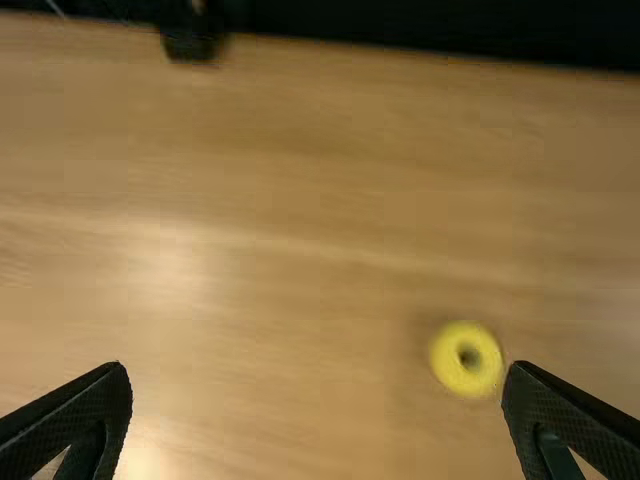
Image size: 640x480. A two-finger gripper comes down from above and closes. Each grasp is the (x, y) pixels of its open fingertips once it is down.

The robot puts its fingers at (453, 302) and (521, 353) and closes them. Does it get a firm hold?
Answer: No

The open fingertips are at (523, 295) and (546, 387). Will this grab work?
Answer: No

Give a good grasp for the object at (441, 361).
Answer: [[440, 314], [483, 408]]

